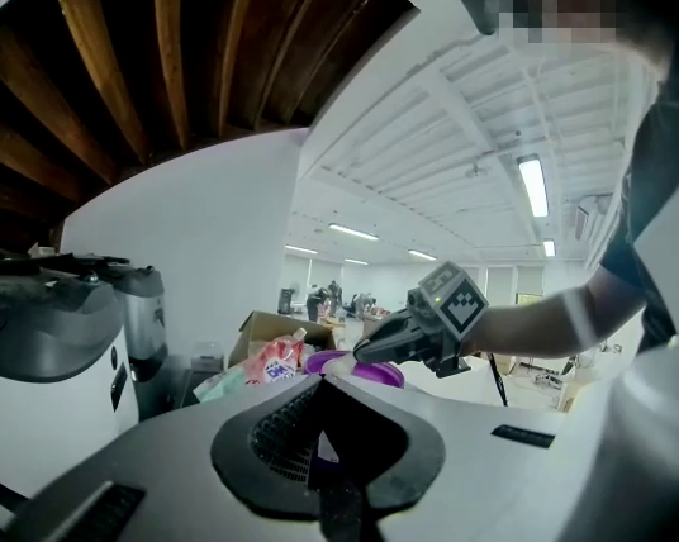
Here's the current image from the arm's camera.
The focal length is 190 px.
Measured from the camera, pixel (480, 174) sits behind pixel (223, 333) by 0.2 m.
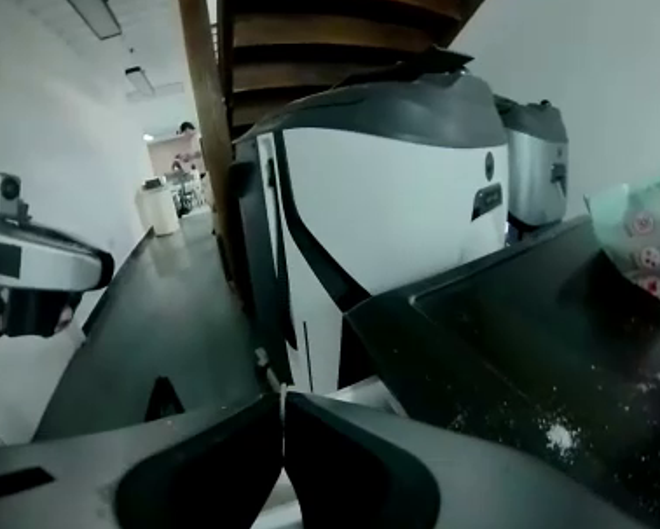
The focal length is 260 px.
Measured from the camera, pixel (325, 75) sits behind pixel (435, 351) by 1.1 m.
